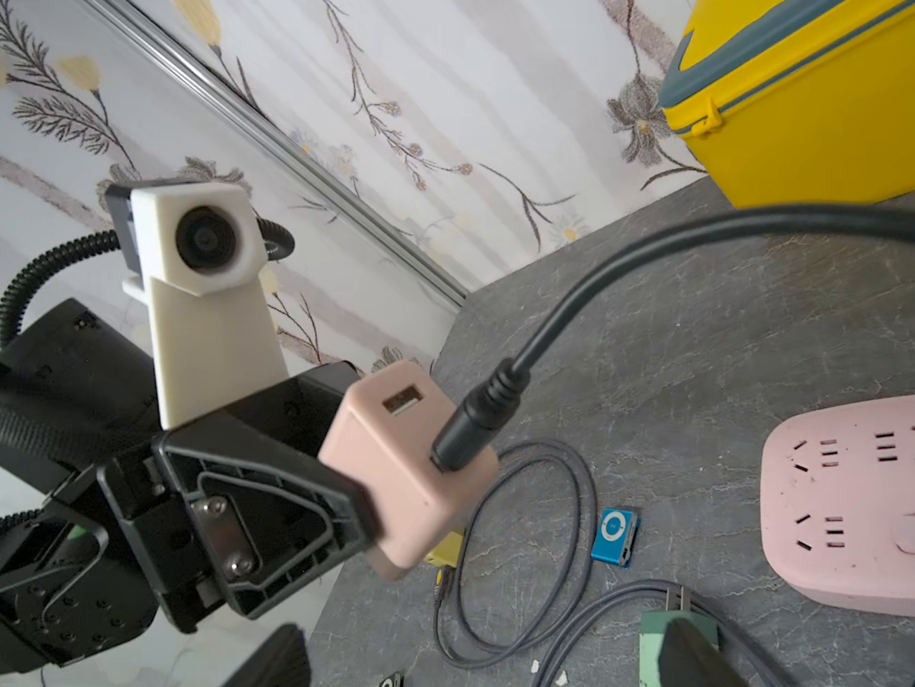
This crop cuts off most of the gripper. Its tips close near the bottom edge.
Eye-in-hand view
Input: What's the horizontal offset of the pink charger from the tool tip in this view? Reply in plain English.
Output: Estimate: 18 millimetres to the left.
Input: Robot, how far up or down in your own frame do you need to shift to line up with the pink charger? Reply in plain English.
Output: Moving 17 millimetres up aligns it.
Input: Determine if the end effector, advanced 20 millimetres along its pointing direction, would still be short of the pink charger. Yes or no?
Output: yes
